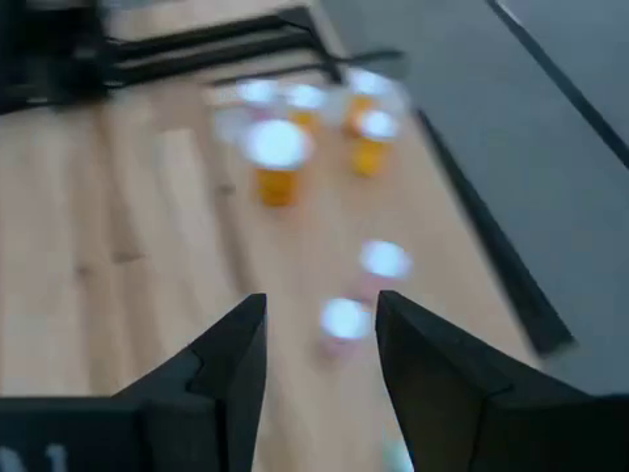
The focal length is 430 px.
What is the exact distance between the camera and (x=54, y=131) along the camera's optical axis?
1.869 ft

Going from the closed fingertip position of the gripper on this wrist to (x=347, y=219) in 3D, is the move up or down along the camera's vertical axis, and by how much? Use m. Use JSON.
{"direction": "up", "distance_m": 0.038}

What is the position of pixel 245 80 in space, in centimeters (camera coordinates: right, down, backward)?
(-10.6, -23.8, -64.2)

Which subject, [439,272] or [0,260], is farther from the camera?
[0,260]

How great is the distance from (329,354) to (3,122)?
1.826ft

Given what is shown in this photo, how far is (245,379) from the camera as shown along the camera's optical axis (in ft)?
0.241

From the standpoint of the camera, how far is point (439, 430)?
73 mm

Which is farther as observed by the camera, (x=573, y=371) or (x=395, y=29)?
(x=395, y=29)

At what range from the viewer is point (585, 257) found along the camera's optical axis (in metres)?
1.535

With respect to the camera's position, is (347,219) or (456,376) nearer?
(456,376)

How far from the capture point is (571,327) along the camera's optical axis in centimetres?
141.5

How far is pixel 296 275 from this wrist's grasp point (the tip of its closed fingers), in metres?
0.395

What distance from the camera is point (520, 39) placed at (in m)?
2.067

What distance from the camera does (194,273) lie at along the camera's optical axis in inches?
19.42

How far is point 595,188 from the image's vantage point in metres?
1.681

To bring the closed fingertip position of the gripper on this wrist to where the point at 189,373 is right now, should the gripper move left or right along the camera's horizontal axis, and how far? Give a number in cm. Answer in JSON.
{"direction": "left", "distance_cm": 2.1}

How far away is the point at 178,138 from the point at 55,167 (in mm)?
169

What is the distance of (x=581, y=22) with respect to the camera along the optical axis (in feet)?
7.043

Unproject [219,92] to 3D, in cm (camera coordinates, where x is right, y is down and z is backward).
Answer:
(-14.4, -21.5, -62.7)

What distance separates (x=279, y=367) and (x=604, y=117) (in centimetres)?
198.6

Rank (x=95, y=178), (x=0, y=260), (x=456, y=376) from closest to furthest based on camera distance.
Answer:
(x=456, y=376) < (x=0, y=260) < (x=95, y=178)

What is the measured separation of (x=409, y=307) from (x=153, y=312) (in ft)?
1.411

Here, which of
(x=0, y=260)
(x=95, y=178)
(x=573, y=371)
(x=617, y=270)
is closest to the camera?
(x=0, y=260)

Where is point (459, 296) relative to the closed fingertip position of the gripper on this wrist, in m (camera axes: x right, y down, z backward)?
(0.117, 0.032, -0.252)

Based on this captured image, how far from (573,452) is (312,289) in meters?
0.457

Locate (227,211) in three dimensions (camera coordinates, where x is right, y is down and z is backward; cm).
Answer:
(-11.2, -3.1, -53.5)

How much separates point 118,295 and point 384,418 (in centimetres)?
32.3
